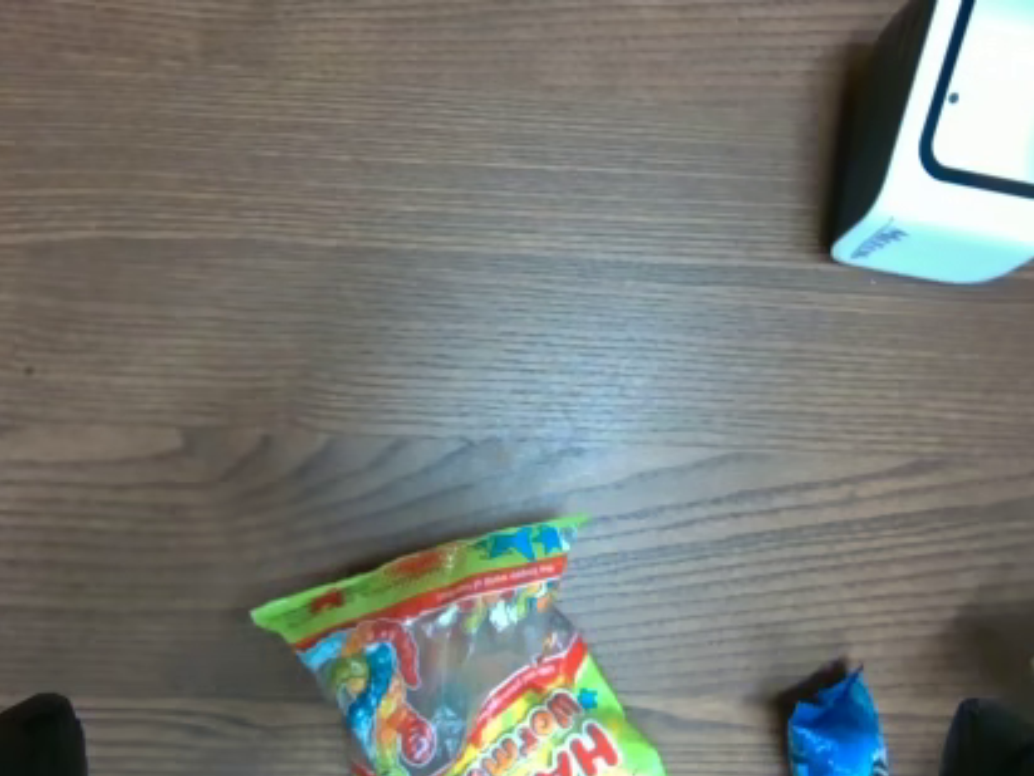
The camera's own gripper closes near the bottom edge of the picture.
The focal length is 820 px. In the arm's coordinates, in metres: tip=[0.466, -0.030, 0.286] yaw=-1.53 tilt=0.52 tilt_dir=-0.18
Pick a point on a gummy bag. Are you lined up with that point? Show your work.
Gummy bag: pixel (505, 764)
Going straight down, the gripper lands at: (422, 563)
Gap right in the picture ~ 0.037 m
Gap up in the picture ~ -0.089 m
Picture right, in the arm's axes = (cos(yaw), sin(yaw)) = (cos(-1.53), sin(-1.53)) = (0.041, -0.999)
Picture up, in the arm's axes = (-sin(yaw), cos(yaw)) = (0.999, 0.041)
Move = gap right * picture right + gap up * picture up = 0.037 * (0.041, -0.999) + (-0.089) * (0.999, 0.041) = (-0.087, -0.041) m
Target = tip + move = (0.466, -0.030) + (-0.087, -0.041) = (0.379, -0.071) m
Distance to move = sqrt((-0.087)**2 + (-0.041)**2) = 0.096 m
Lined up (within 0.02 m)? 0.096 >= 0.02, so no
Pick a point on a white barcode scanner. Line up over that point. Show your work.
White barcode scanner: pixel (995, 71)
Going straight down, the gripper lands at: (422, 563)
Gap right in the picture ~ 0.232 m
Gap up in the picture ~ 0.208 m
Picture right, in the arm's axes = (cos(yaw), sin(yaw)) = (cos(-1.53), sin(-1.53)) = (0.041, -0.999)
Picture up, in the arm's axes = (-sin(yaw), cos(yaw)) = (0.999, 0.041)
Move = gap right * picture right + gap up * picture up = 0.232 * (0.041, -0.999) + 0.208 * (0.999, 0.041) = (0.217, -0.223) m
Target = tip + move = (0.466, -0.030) + (0.217, -0.223) = (0.683, -0.253) m
Distance to move = sqrt(0.217**2 + (-0.223)**2) = 0.311 m
Lined up before the move (within 0.02 m)? 0.311 >= 0.02, so no
